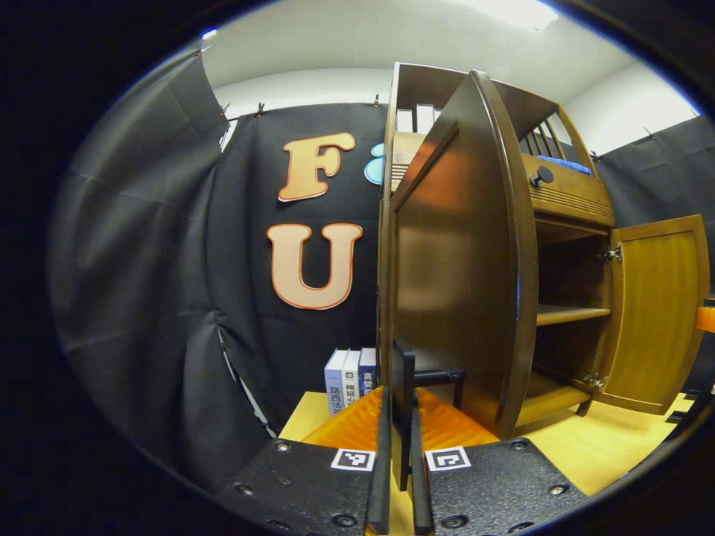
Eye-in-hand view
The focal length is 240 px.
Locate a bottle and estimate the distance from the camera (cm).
not in frame
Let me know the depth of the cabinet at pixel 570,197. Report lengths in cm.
approx. 32.0 centimetres
